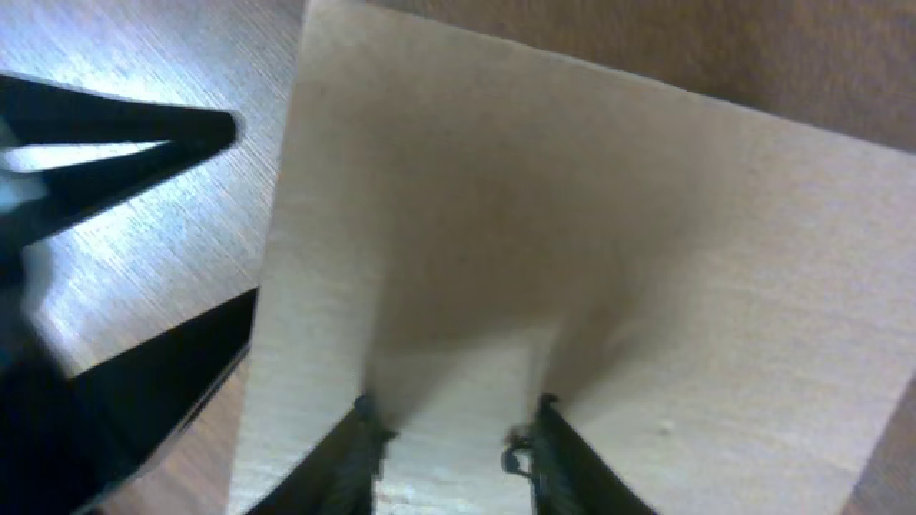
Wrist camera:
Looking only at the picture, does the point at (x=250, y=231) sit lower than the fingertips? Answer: No.
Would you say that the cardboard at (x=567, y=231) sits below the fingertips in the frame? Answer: No.
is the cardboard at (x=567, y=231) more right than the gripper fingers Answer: Yes.
